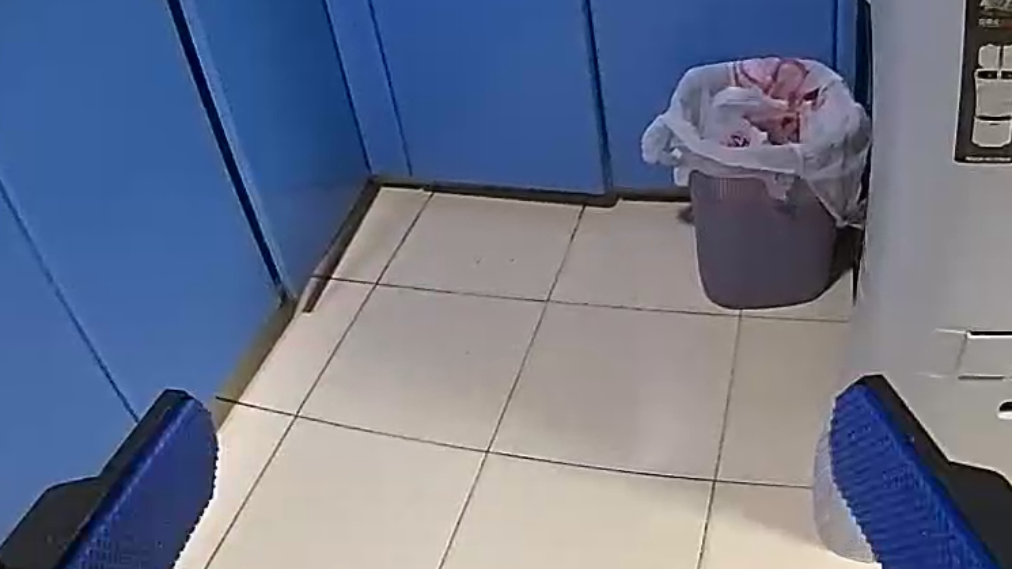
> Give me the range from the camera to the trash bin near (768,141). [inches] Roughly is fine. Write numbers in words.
Forty-three inches
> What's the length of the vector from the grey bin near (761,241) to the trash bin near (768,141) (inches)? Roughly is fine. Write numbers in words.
Six inches
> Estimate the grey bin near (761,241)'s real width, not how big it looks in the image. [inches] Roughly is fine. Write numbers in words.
Eight inches
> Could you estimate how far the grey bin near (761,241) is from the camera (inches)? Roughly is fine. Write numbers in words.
Forty-four inches
